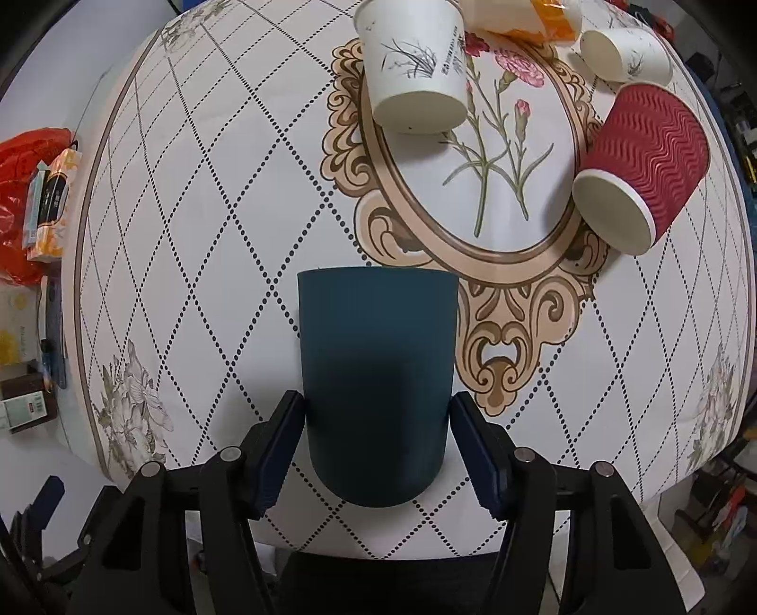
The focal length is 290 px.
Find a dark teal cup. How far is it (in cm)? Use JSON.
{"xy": [377, 329], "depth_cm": 9.1}
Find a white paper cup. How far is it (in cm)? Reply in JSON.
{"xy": [414, 99], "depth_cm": 11.1}
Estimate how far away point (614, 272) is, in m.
0.146
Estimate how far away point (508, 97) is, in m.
0.144
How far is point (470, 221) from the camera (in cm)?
15.4
